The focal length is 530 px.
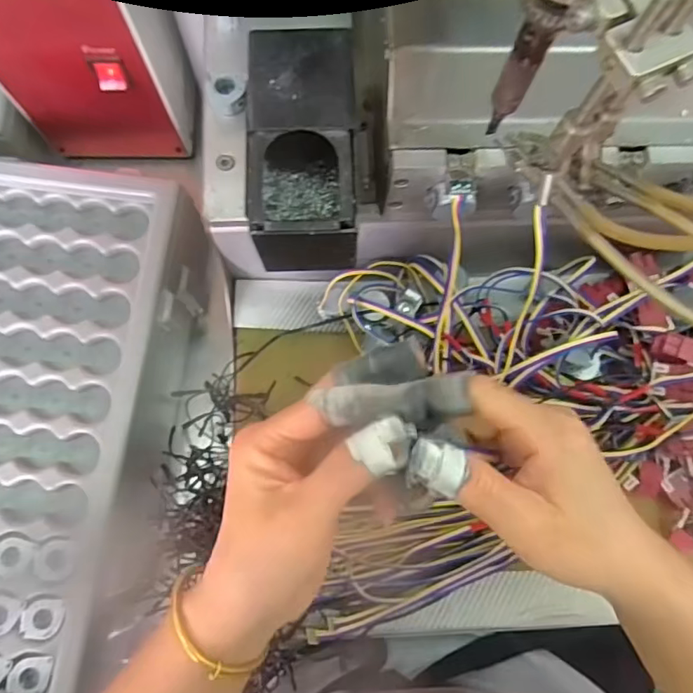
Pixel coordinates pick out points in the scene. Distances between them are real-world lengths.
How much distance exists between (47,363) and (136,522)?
135mm

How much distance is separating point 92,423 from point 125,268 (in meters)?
0.13

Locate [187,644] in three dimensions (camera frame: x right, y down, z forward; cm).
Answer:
(-6.8, 12.8, 22.9)

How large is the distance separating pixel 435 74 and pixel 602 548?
0.756 ft

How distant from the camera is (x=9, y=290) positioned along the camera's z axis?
42.1 cm

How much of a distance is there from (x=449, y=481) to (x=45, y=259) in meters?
0.37

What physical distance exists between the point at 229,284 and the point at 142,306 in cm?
6.6

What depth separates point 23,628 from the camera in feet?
1.15

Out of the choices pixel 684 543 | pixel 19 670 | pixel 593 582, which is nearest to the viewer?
pixel 593 582

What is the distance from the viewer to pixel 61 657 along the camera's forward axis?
34.2 centimetres

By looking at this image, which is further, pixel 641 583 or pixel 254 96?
pixel 254 96

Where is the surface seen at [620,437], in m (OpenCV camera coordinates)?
(0.187, 0.062, 0.364)

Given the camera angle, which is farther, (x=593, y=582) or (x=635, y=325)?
(x=635, y=325)

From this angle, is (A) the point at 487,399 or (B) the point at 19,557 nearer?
(A) the point at 487,399

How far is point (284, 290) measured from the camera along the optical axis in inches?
16.78

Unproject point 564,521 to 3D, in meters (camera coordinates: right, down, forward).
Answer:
(0.088, 0.071, 0.215)

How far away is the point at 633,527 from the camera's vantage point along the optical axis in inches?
8.94

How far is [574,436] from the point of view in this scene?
222mm

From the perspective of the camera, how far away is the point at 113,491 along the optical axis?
14.51 inches

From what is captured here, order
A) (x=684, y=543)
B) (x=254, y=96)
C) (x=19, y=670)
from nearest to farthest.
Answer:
(x=254, y=96) → (x=19, y=670) → (x=684, y=543)

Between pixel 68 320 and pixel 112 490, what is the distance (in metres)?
0.14

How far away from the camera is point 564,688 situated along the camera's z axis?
0.39 metres

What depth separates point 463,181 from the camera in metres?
0.28
